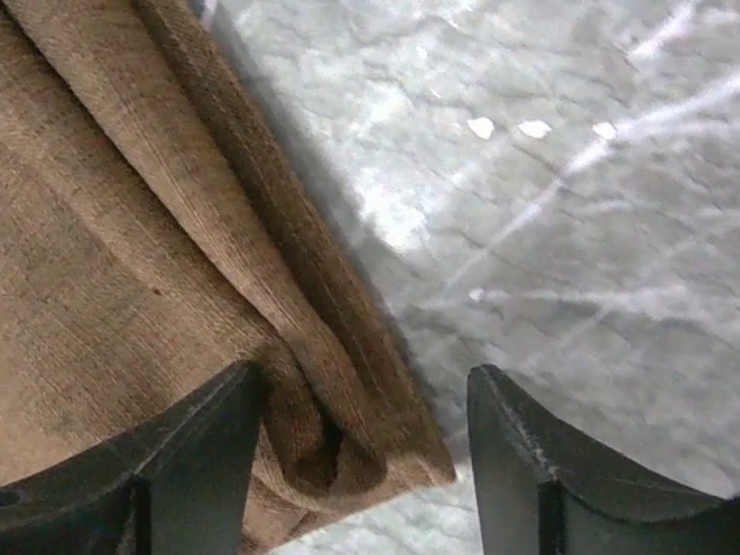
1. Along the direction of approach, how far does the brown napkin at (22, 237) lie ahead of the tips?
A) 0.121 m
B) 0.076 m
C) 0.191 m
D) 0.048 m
D) 0.048 m
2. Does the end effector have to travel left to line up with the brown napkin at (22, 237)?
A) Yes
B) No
A) Yes
